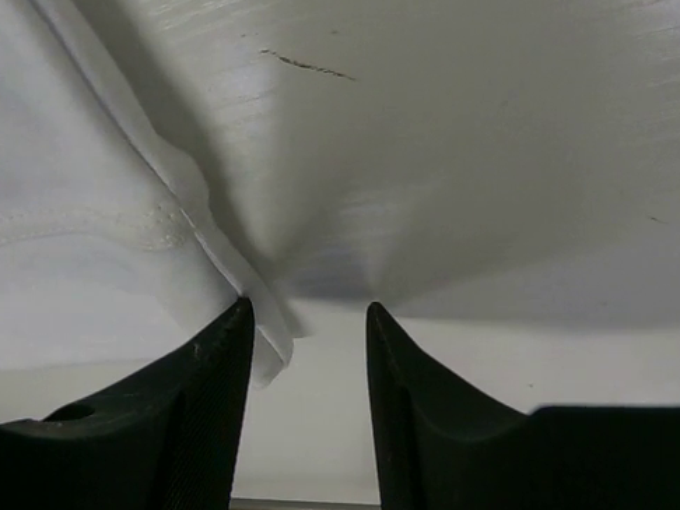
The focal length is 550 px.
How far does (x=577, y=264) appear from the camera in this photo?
12.7cm

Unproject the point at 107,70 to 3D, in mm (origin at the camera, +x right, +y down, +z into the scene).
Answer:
(-45, -36, 103)

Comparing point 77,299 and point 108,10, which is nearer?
point 108,10

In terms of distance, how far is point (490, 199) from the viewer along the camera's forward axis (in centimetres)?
11.6

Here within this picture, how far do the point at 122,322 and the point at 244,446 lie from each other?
0.346 feet

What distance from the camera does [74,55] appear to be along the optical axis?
3.95 inches

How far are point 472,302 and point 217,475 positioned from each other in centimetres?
7.6

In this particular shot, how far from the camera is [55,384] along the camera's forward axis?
23.4cm

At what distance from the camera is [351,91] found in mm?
101

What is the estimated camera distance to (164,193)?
12.4cm

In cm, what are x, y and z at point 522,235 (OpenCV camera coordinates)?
(4.1, -0.4, 12.3)

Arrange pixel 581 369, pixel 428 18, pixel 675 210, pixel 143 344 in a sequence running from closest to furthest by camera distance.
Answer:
pixel 428 18, pixel 675 210, pixel 581 369, pixel 143 344

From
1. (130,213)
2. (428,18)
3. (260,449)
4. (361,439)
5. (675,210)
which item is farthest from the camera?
(260,449)

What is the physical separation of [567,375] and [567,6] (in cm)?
11.4

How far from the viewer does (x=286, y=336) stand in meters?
0.17

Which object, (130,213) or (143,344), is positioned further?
(143,344)

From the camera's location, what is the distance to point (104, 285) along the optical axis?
162 mm

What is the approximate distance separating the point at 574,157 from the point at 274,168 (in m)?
0.06

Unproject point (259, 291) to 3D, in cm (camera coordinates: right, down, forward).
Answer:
(-2.2, 1.0, 15.3)

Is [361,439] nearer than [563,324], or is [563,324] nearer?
[563,324]

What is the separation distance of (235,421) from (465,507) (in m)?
0.08

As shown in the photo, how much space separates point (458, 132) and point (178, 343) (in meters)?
0.12

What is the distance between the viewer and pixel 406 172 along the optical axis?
0.11 meters
